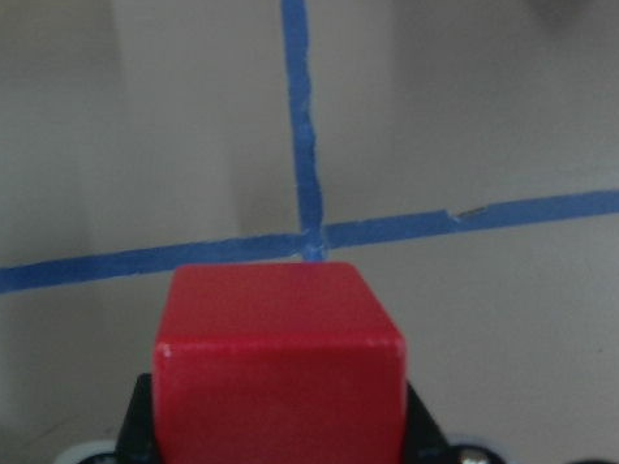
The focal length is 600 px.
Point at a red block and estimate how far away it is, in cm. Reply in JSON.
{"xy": [279, 360], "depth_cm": 12.4}
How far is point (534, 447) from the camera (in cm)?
25.1
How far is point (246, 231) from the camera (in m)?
0.24
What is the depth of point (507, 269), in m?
0.24
